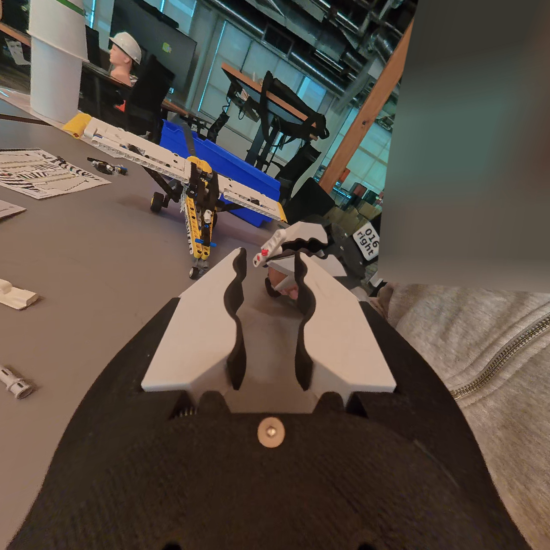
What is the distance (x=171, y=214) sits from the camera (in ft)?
1.29

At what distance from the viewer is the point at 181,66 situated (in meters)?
4.73

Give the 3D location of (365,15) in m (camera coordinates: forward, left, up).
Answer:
(3.214, -1.263, 3.617)

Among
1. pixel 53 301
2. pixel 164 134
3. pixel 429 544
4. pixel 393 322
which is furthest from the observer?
pixel 164 134

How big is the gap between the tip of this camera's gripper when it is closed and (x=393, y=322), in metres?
0.25

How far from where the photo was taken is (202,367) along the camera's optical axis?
0.07m

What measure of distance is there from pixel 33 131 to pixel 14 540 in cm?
59.1

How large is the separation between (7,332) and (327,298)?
19.7cm

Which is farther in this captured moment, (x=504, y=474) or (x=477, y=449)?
(x=504, y=474)

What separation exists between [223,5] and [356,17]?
3040mm

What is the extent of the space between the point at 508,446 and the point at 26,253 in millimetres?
384

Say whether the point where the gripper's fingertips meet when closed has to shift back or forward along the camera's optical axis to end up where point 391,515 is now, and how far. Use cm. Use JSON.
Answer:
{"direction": "back", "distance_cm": 11.3}

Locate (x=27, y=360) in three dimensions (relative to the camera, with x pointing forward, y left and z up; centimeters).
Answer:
(13.7, 14.7, -5.1)

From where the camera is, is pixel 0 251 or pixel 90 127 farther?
pixel 90 127

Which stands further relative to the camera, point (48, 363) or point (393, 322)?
point (393, 322)

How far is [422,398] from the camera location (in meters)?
0.06

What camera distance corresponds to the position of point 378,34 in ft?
9.68

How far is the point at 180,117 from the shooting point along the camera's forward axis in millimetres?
4046

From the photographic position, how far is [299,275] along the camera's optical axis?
129 millimetres

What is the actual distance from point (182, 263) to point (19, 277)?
0.466ft

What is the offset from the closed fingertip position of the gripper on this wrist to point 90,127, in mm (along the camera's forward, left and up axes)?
(102, 204, 149)

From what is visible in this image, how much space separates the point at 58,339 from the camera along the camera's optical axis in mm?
155

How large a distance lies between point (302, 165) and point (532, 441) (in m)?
2.27

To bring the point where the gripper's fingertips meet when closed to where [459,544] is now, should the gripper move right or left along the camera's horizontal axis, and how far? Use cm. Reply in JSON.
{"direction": "right", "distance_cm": 2.9}

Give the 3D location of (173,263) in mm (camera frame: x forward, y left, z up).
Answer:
(285, 125, 14)

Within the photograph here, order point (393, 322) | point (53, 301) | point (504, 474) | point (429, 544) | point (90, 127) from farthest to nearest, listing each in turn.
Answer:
1. point (393, 322)
2. point (90, 127)
3. point (53, 301)
4. point (504, 474)
5. point (429, 544)

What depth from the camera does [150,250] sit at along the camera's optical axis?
28.3 cm
